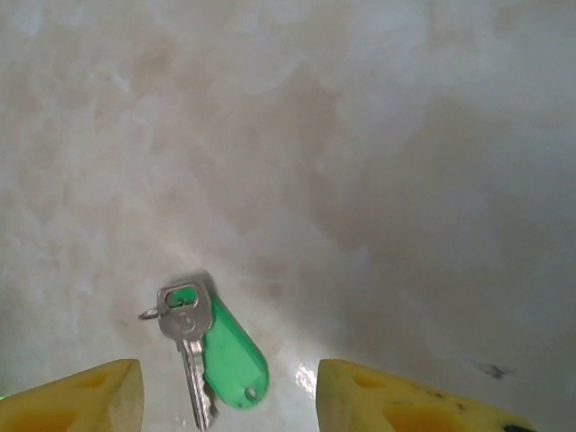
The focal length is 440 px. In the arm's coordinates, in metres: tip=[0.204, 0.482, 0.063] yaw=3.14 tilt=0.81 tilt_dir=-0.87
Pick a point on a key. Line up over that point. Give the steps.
Key: at (184, 322)
Where the gripper would land: (321, 347)
Error right in the image ≈ -0.052 m
Error up in the image ≈ 0.005 m
Image right, in the arm's axes = (cos(yaw), sin(yaw)) = (cos(3.14), sin(3.14)) = (-1.000, 0.002)
Image up, in the arm's axes = (-sin(yaw), cos(yaw)) = (-0.002, -1.000)
Move = error right × image right + error up × image up = -0.052 × (-1.000, 0.002) + 0.005 × (-0.002, -1.000) = (0.052, -0.005) m
Goal = tip + move = (0.204, 0.482) + (0.052, -0.005) = (0.256, 0.477) m
Distance to move = √(0.052² + (-0.005)²) = 0.052 m
Already lined up (within 0.02 m)? 0.052 ≥ 0.02, so no
